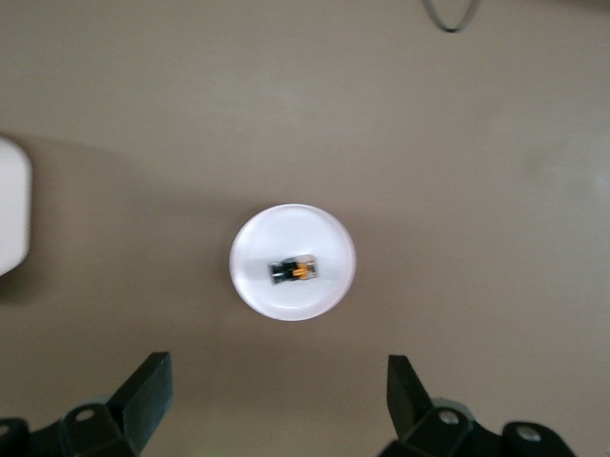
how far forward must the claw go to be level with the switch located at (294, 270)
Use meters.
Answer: Approx. 0.378m.
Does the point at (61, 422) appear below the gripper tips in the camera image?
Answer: Yes.
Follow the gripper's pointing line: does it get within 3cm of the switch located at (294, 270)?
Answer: No.
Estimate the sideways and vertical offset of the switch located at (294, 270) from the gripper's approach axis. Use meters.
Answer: 0.005m left, then 0.044m down.
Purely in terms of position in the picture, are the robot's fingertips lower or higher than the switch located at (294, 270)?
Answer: Lower.
